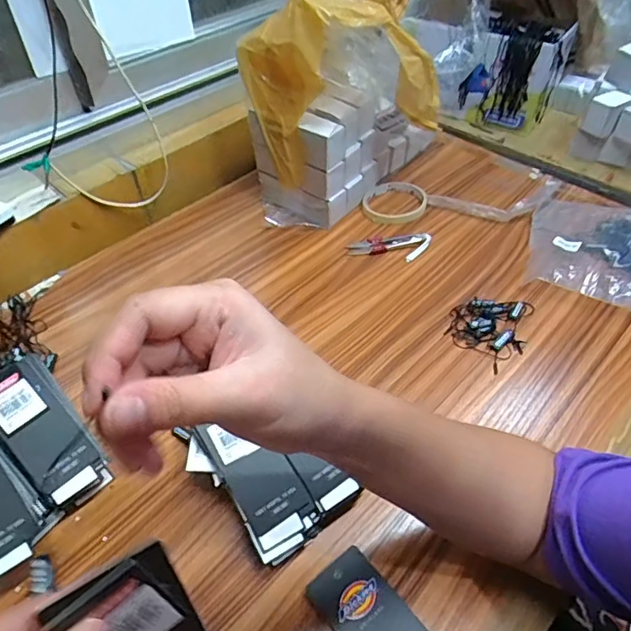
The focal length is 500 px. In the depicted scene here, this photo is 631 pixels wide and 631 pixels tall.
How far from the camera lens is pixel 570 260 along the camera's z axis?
59.5cm

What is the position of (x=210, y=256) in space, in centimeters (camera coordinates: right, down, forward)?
(-13.6, -7.7, 65.1)

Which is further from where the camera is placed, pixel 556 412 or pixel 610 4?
pixel 610 4

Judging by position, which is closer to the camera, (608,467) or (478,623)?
(608,467)

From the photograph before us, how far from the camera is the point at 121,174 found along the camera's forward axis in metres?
0.644

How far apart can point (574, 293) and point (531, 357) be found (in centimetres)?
10.7

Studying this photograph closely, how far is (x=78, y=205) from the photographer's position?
61.8cm

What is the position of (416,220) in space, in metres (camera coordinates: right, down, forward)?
(0.136, -0.128, 0.679)

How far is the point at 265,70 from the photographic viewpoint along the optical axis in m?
0.568

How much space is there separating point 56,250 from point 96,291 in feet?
0.284

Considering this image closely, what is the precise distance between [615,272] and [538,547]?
1.191ft

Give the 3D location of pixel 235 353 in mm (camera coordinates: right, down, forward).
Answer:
(-32, 15, 200)

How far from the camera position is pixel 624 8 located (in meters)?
0.934

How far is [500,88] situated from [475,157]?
11.0cm

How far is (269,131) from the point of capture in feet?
2.036

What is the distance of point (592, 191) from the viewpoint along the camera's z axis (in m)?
0.711

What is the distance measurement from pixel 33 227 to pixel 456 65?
54.6cm

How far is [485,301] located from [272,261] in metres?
0.261

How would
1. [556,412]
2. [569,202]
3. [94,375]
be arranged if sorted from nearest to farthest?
[94,375] → [556,412] → [569,202]

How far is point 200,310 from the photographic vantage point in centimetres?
19.0

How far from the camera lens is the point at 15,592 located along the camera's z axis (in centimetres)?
37.7

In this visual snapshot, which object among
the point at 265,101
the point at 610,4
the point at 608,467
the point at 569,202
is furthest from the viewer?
the point at 610,4

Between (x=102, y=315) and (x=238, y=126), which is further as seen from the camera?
(x=238, y=126)
